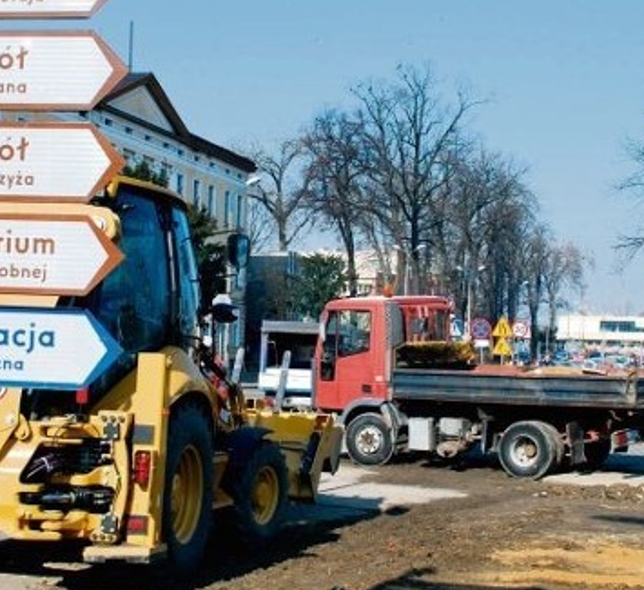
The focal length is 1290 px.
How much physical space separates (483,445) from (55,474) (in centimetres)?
1205

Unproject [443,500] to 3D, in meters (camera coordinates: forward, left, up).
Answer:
(16.66, -1.57, -2.64)

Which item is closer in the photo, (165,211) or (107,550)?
(107,550)

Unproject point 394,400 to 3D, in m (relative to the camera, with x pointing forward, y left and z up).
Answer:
(20.58, -1.16, -1.68)

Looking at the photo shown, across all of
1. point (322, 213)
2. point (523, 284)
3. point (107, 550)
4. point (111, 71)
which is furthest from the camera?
point (523, 284)

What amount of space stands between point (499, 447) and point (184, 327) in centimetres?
1029

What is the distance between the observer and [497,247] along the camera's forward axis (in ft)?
189

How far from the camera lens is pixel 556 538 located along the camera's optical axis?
42.3 feet

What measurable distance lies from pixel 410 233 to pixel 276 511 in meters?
38.5

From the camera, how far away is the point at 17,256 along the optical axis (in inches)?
215

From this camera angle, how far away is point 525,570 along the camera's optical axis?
35.7 feet

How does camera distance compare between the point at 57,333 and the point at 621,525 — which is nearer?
the point at 57,333

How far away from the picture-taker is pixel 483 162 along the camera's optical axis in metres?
54.3

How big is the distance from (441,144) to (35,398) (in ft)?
138

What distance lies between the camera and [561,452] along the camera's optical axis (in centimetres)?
1927

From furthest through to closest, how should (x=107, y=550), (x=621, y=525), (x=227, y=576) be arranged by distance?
(x=621, y=525) > (x=227, y=576) > (x=107, y=550)

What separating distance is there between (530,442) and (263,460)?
8.79m

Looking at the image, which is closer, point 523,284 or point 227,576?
point 227,576

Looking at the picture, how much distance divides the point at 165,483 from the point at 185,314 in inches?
71.3

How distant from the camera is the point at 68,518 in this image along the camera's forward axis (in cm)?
873

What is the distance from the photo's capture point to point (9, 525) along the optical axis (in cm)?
869

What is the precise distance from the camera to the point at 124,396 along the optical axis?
358 inches

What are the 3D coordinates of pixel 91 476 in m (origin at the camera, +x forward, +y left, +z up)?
(8.78, 1.56, -1.23)
